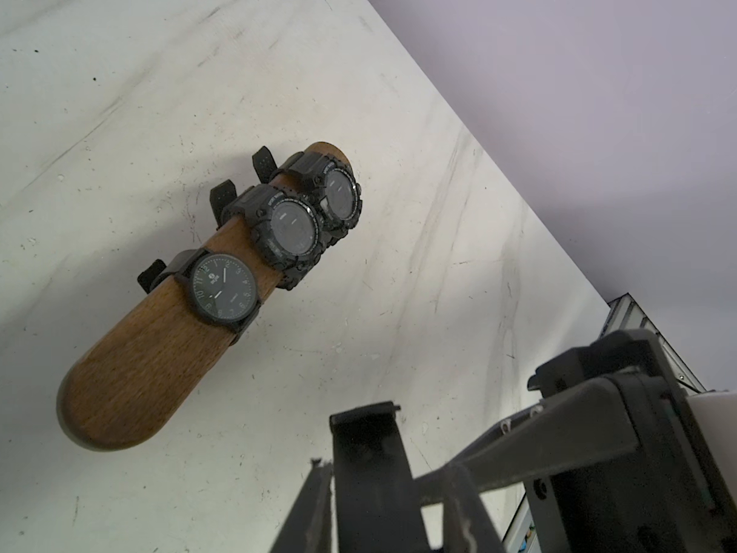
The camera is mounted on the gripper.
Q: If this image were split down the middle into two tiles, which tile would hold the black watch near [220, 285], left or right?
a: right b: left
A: b
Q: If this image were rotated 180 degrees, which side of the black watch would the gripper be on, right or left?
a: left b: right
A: a
